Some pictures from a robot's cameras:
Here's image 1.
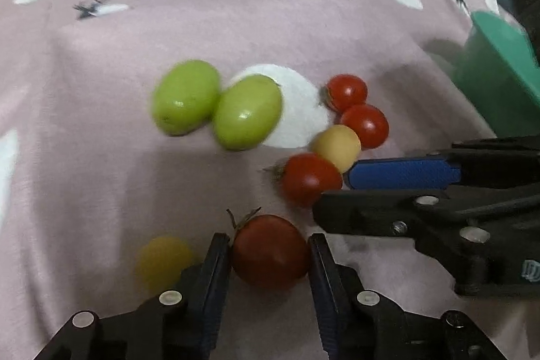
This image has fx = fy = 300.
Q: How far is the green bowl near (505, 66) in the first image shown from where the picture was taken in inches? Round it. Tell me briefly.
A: I'd estimate 6in.
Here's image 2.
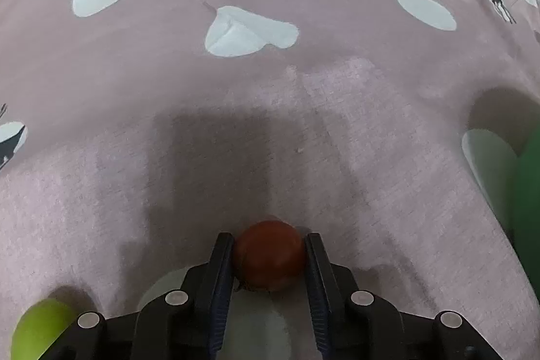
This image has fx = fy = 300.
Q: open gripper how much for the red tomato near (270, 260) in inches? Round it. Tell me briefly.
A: It measures about 1in.
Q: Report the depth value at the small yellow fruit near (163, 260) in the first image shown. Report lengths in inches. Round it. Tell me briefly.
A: Around 5in.
